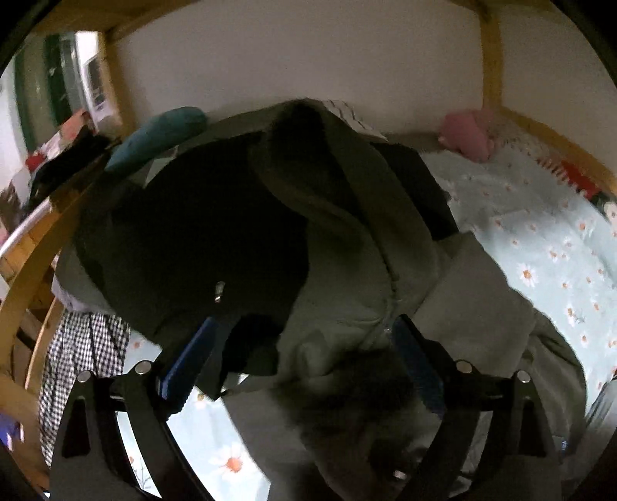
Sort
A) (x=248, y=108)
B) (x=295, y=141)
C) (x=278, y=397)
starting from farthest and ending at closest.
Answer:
(x=248, y=108) → (x=295, y=141) → (x=278, y=397)

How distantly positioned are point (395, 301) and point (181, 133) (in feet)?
2.50

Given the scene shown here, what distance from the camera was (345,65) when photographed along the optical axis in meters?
0.80

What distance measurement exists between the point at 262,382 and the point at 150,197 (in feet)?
1.21

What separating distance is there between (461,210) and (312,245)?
1.428 feet

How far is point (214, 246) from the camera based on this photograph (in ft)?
1.01

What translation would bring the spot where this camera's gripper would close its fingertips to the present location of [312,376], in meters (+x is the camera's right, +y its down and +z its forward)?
(0.009, 0.108, 0.127)

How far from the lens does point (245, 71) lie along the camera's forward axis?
2.535 ft

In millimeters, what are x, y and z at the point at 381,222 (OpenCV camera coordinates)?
(104, -48, 311)

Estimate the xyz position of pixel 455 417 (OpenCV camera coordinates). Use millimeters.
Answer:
(46, 49, 49)

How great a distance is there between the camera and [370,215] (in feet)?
1.02

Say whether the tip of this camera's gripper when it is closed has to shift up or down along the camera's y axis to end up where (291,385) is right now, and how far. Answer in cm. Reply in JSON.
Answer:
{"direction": "down", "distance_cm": 11.8}

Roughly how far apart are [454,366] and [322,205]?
0.26 meters

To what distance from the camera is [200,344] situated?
3.60 inches

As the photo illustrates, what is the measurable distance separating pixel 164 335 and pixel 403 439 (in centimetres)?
31.2

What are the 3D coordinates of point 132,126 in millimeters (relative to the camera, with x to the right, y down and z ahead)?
(-847, -641, 798)

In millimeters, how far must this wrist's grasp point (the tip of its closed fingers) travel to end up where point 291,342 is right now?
150

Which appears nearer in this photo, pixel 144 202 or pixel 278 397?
pixel 278 397

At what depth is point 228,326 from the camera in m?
0.26

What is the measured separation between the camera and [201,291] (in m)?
0.28

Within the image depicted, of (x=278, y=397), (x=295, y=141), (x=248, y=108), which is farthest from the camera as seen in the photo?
(x=248, y=108)

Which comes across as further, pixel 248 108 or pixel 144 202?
pixel 248 108

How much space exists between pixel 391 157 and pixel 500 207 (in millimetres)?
378

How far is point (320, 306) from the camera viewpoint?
0.28 meters

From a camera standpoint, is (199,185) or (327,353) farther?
(199,185)

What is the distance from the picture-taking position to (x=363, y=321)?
0.871 ft

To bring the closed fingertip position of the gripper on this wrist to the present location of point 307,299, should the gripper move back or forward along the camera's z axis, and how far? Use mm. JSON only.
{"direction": "forward", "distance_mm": 147}
